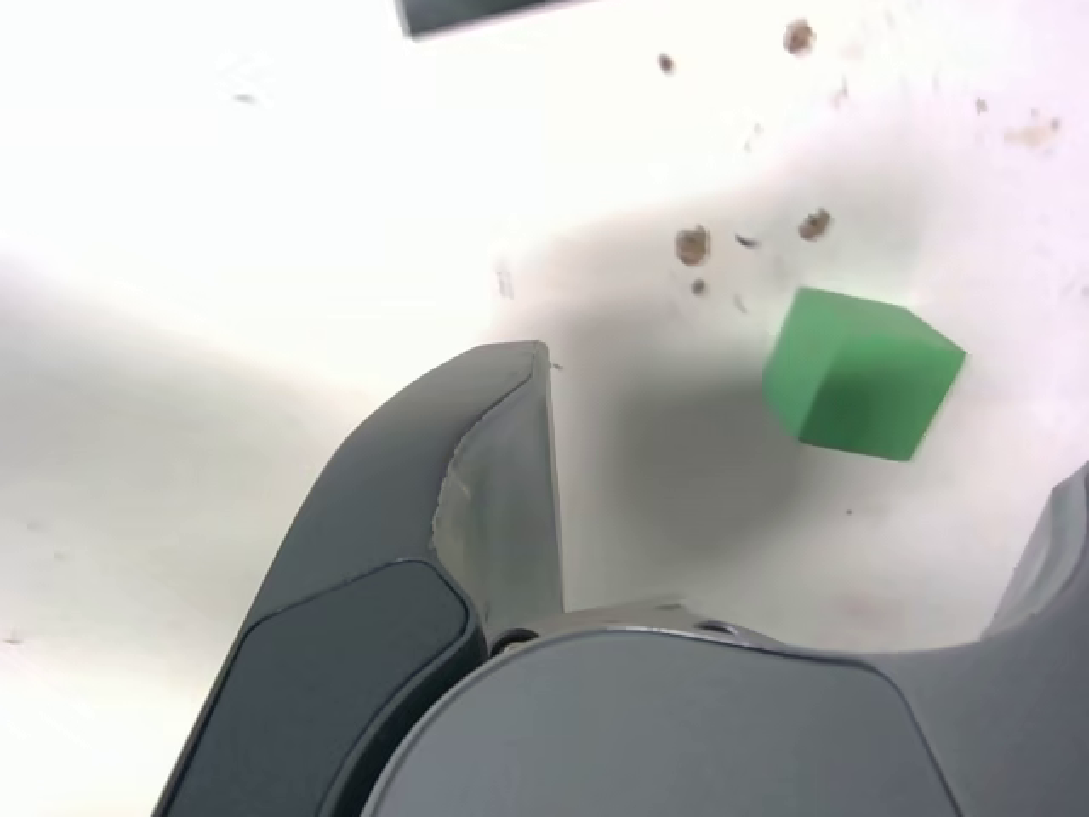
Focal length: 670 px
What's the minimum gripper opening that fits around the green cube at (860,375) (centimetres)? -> 5.4 centimetres
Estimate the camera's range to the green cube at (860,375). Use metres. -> 0.194 metres
